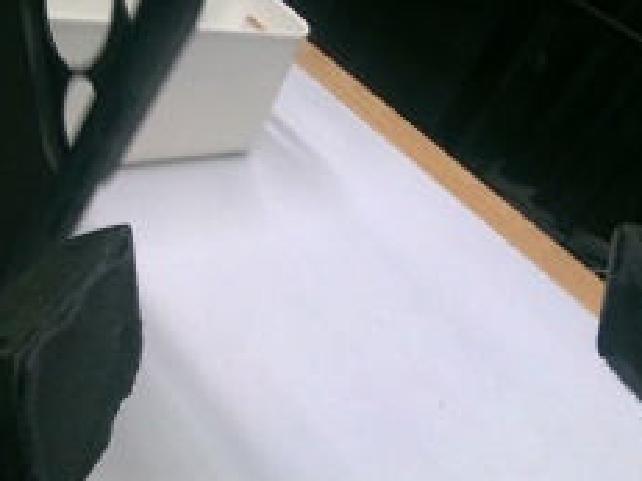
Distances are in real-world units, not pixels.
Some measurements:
**Question:** So how far is the point at 632,212 from the point at 134,446?
**Answer:** Looks like 82.8 in.

**Question:** I'd like to know which is nearer the camera: the point at 81,304 or the point at 573,271.
**Answer:** The point at 81,304, it seems.

**Question:** Depth-wise, which is further back, the point at 123,332 or the point at 632,212?
**Answer:** the point at 632,212

